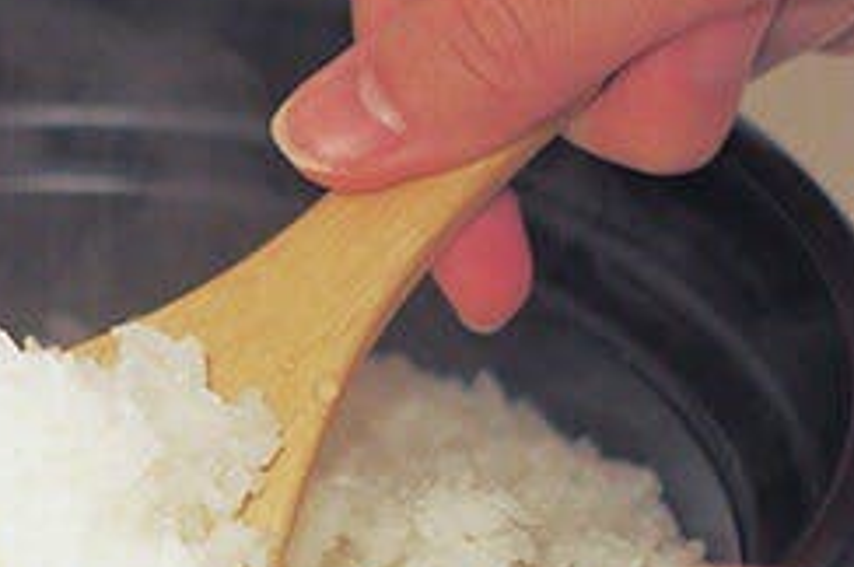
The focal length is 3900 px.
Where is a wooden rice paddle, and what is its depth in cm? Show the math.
Location: (323, 306)
Endpoints: (243, 519), (551, 124)
Size in the image = √((551 − 243)² + (519 − 124)²) = 501 px
True size ≈ 7.1 cm
Depth = focal length × true size / size in the image = 3900 × 7.1 / 501 = 55.3 cm
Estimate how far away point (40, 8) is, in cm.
59.9
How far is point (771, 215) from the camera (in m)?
0.551
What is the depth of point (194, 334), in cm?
55.7
